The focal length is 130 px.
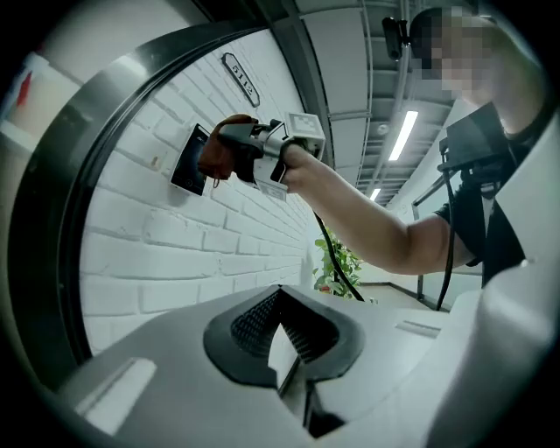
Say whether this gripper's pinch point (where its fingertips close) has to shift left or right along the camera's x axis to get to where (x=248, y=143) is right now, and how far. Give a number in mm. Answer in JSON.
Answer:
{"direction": "left", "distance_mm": 65}

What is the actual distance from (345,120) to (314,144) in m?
2.171

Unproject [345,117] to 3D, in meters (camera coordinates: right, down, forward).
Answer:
(0.949, -1.544, 1.529)

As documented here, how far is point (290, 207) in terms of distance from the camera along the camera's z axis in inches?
35.49

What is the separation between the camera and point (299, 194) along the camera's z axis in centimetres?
22.5

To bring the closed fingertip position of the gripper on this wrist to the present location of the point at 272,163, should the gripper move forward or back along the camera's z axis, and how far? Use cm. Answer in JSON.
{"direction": "forward", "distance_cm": 9.1}

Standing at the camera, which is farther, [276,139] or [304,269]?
[304,269]

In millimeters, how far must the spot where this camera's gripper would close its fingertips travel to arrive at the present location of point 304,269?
1283

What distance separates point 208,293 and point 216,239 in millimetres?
141

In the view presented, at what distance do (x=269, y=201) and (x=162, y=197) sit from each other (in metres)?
0.443

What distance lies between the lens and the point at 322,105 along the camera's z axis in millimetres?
1616

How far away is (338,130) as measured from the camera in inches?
72.47

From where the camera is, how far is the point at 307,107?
180.9 centimetres

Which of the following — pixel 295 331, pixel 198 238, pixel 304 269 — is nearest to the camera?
pixel 295 331

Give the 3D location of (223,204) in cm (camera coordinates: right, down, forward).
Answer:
(-15.8, -5.0, 34.7)

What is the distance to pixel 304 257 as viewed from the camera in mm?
1244

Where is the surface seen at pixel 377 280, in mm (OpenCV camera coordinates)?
(3614, 2172, 4052)

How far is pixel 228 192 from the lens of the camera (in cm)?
36.6

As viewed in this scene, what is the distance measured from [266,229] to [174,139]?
17.75 inches

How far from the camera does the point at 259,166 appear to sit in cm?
20.4

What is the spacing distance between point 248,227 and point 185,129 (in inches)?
13.49

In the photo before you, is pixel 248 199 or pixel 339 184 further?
pixel 248 199

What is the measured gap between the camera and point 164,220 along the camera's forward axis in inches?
7.87

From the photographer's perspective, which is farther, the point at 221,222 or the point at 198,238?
the point at 221,222

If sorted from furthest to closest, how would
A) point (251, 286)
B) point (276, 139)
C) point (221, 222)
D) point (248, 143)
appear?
1. point (251, 286)
2. point (221, 222)
3. point (248, 143)
4. point (276, 139)

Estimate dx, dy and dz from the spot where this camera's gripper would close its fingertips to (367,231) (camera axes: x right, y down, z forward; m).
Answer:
(0.129, -0.039, 0.076)

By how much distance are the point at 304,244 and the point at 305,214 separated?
31.7cm
